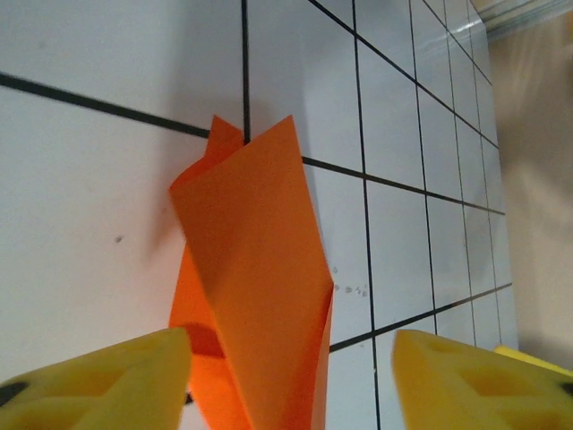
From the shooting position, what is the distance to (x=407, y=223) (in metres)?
0.271

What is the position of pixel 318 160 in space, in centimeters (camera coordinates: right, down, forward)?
(1.9, -3.1, 19.7)

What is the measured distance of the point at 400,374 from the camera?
89 mm

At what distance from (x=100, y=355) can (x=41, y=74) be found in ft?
0.273

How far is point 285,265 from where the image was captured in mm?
157

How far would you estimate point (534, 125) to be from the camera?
1.756ft

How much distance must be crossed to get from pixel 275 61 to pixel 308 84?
26 millimetres

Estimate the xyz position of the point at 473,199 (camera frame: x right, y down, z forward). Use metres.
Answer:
(0.217, -0.020, 0.405)

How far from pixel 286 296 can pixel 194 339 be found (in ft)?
0.144

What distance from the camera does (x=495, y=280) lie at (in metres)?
0.440

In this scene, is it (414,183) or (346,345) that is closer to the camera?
(346,345)

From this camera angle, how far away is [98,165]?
0.368 ft

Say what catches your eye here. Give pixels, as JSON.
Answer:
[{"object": "paper", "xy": [259, 269]}]

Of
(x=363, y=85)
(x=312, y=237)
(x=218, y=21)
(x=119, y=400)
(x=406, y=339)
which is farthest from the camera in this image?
(x=363, y=85)

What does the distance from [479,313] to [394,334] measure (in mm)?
195

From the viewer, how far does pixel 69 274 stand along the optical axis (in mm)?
103

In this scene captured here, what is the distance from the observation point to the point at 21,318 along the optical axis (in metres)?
0.094

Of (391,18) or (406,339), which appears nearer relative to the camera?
(406,339)
